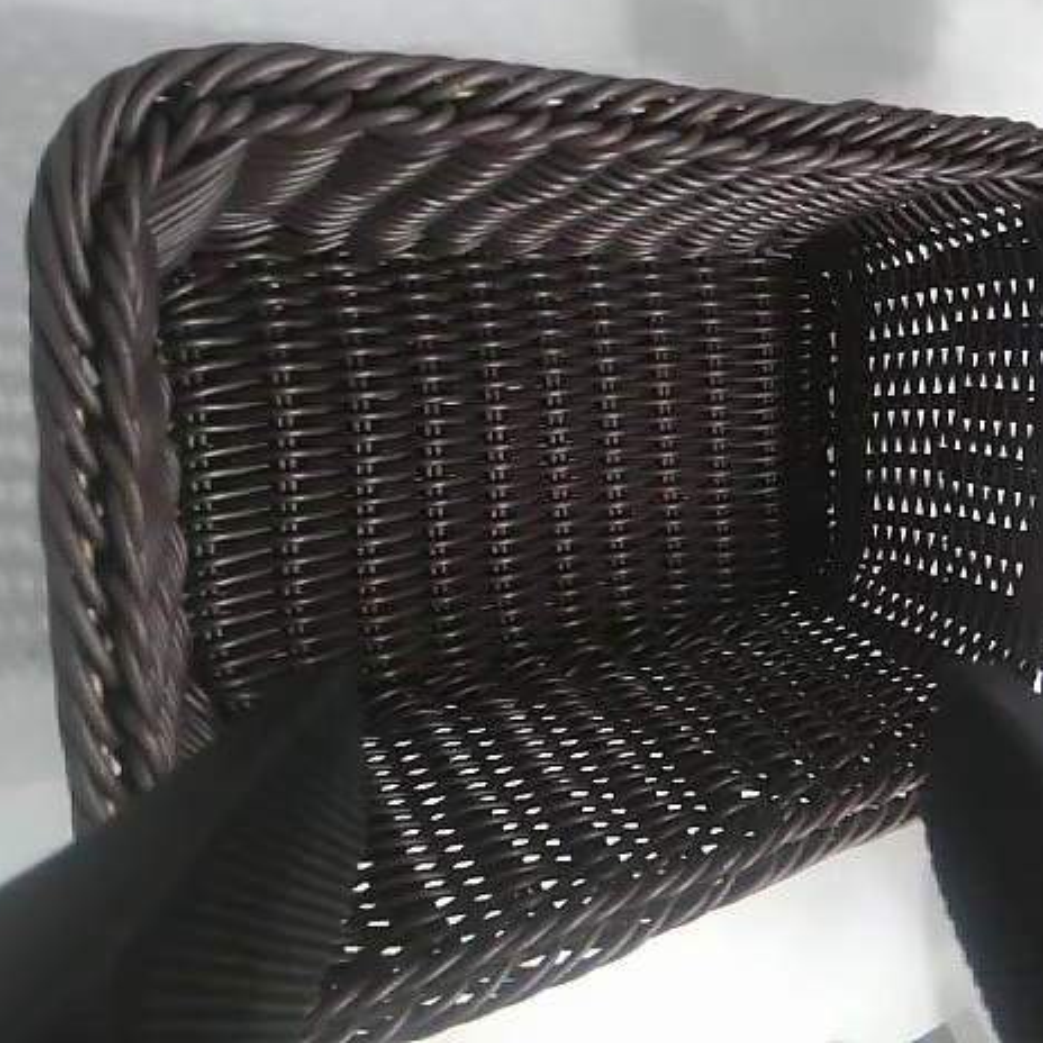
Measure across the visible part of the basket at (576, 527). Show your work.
Actual span ≈ 18.2 cm
Edges: (551, 986), (581, 72)
Span in the image = √((581 − 551)² + (986 − 72)²) = 914 px
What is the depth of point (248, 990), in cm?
8.4
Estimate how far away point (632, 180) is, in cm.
25.8
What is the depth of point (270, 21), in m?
0.287
